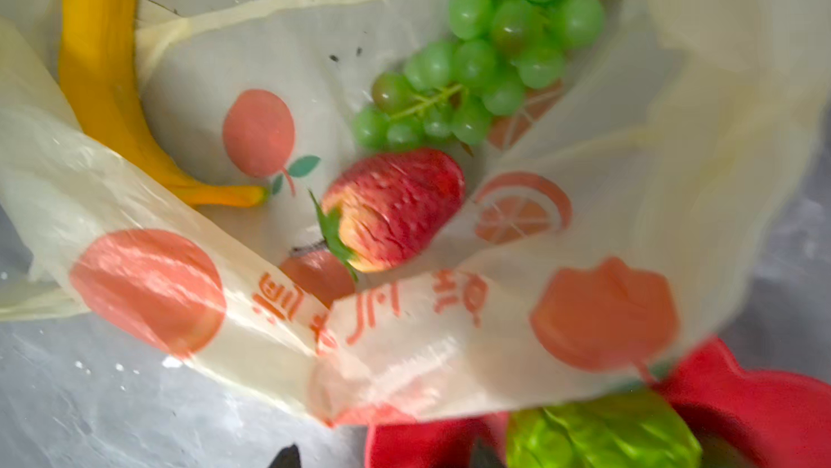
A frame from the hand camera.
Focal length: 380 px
Operator: From the camera's view, to catch the yellow banana before it topples sideways into the strawberry at 393,206, put the support on its left or right side?
Robot: right
Operator: A scan reads the image's pixels row by row starting from the top. Which does it reach first, the strawberry at 393,206 or the yellow banana?
Robot: the yellow banana
Operator: Hauling the strawberry at 393,206 over to the yellow banana, which side of the strawberry at 393,206 is the leading side, right or left?
Robot: left
Operator: Suppose the red dish at 811,450 moved straight down the image without any sideways drift. Would it end up in the right half of the frame?
Robot: yes
